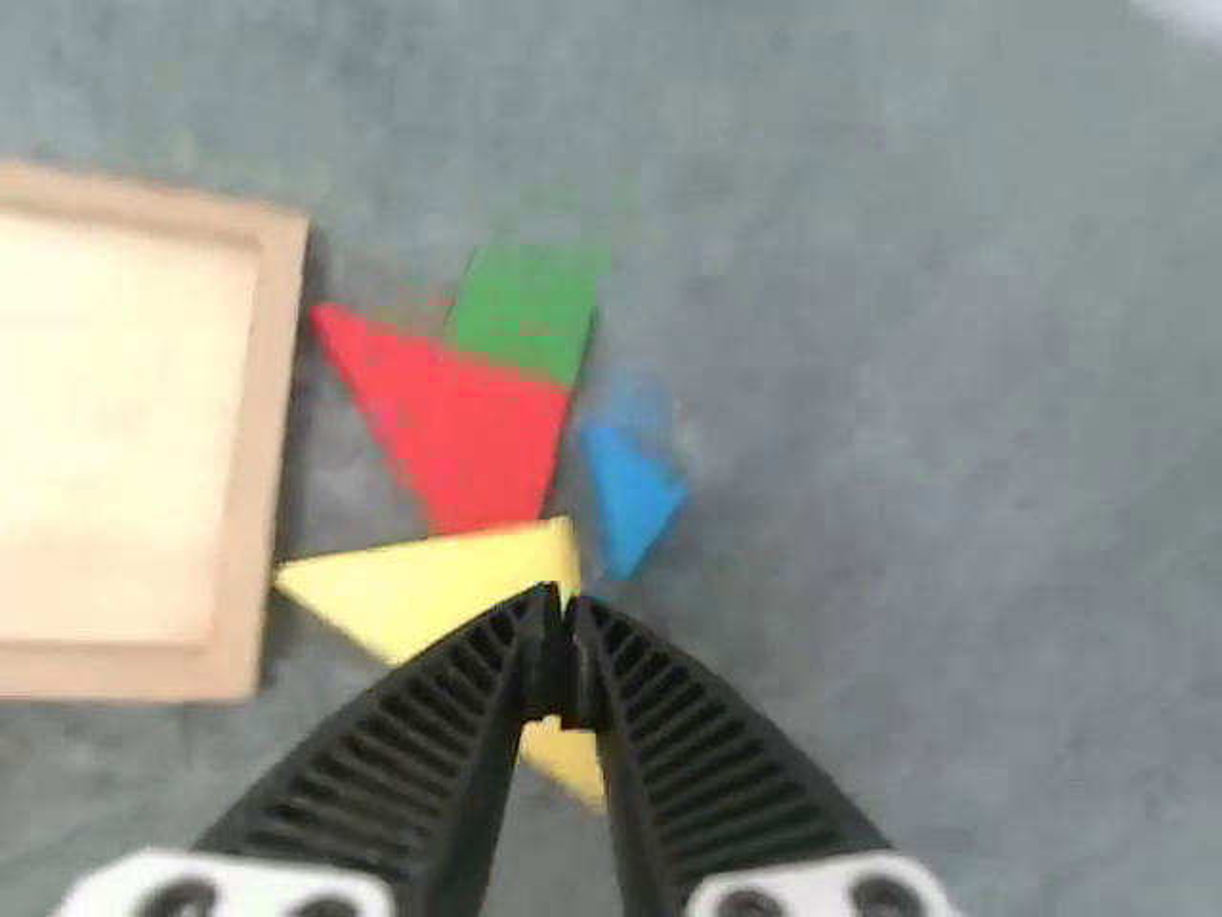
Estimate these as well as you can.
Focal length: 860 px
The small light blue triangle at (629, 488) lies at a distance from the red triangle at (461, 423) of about 4.7 centimeters.
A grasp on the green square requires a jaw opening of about 4.0 centimeters.
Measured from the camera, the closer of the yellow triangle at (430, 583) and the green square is the yellow triangle.
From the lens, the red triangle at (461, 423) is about 22.2 centimeters away.
